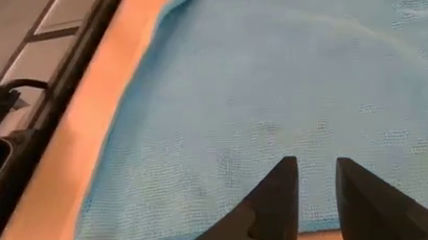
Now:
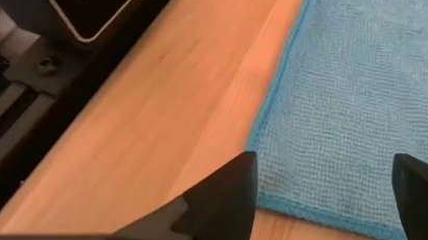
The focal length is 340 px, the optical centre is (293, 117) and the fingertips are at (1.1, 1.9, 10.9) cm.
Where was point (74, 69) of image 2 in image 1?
out of view
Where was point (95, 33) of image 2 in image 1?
out of view
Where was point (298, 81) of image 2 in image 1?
[116, 163]
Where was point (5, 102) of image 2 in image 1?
out of view
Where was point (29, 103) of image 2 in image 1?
out of view
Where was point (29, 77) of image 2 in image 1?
out of view
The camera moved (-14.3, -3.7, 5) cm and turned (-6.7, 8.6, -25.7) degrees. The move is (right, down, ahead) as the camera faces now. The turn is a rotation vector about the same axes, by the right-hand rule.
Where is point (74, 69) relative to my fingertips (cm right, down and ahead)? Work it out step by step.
Same point in image 1: out of view, so can't triangulate
Depth by eye ≈ 13.0 cm
Right of the camera = (x - centre x) · depth / focal length = (74 - 293) · 13.0 / 340 = -8.4 cm
Down from the camera = (y - centre y) · depth / focal length = (69 - 117) · 13.0 / 340 = -1.8 cm
From the fingertips = (right, down, depth) - fingertips = (-8.4, -1.8, 13.0) - (1.1, 1.9, 10.9) = (-9.5, -3.7, 2.1) cm
Between the fingers? no
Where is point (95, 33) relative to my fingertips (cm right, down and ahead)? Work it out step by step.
Same point in image 1: out of view, so can't triangulate
Depth by eye ≈ 12.0 cm
Right of the camera = (x - centre x) · depth / focal length = (95 - 293) · 12.0 / 340 = -7.0 cm
Down from the camera = (y - centre y) · depth / focal length = (33 - 117) · 12.0 / 340 = -3.0 cm
From the fingertips = (right, down, depth) - fingertips = (-7.0, -3.0, 12.0) - (1.1, 1.9, 10.9) = (-8.1, -4.9, 1.1) cm
Between the fingers? no
